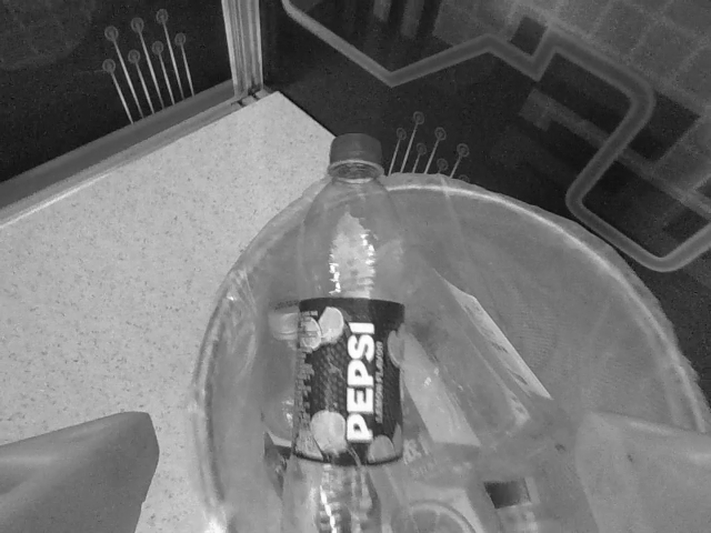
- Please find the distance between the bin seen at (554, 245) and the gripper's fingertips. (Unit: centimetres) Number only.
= 25.3
